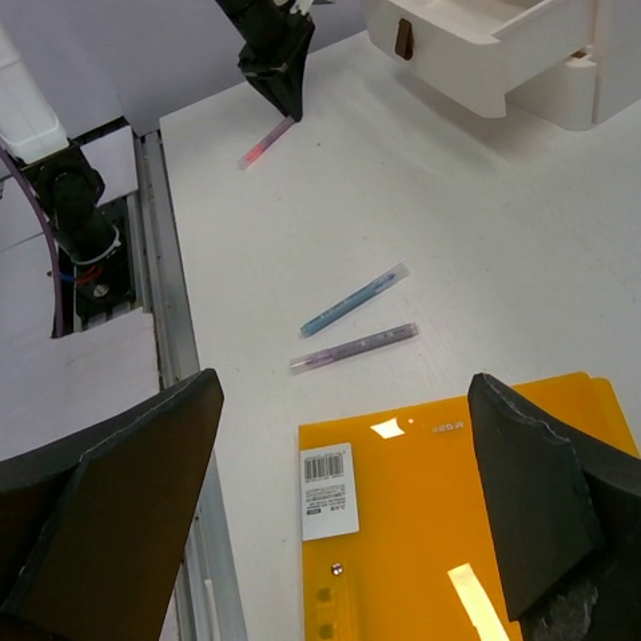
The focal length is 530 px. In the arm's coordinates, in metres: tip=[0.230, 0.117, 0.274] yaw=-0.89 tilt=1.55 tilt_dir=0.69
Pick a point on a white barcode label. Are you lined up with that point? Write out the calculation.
White barcode label: at (329, 494)
Going straight down, the gripper lands at: (437, 582)
Error right in the image ~ -0.076 m
Error up in the image ~ 0.062 m
Image right, in the arm's axes = (cos(yaw), sin(yaw)) = (cos(-0.89), sin(-0.89)) = (0.629, -0.777)
Image up, in the arm's axes = (-sin(yaw), cos(yaw)) = (0.777, 0.629)
Move = error right * image right + error up * image up = -0.076 * (0.629, -0.777) + 0.062 * (0.777, 0.629) = (0.000, 0.098) m
Target = tip + move = (0.230, 0.117) + (0.000, 0.098) = (0.230, 0.215) m
Distance to move = sqrt(0.000**2 + 0.098**2) = 0.098 m
Lined up (within 0.02 m)? 0.098 >= 0.02, so no
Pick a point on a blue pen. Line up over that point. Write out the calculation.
Blue pen: at (385, 281)
Going straight down, the gripper lands at: (437, 582)
Error right in the image ~ -0.030 m
Error up in the image ~ 0.271 m
Image right, in the arm's axes = (cos(yaw), sin(yaw)) = (cos(-0.89), sin(-0.89)) = (0.629, -0.777)
Image up, in the arm's axes = (-sin(yaw), cos(yaw)) = (0.777, 0.629)
Move = error right * image right + error up * image up = -0.030 * (0.629, -0.777) + 0.271 * (0.777, 0.629) = (0.192, 0.194) m
Target = tip + move = (0.230, 0.117) + (0.192, 0.194) = (0.422, 0.311) m
Distance to move = sqrt(0.192**2 + 0.194**2) = 0.273 m
Lined up already (within 0.02 m)? 0.273 >= 0.02, so no
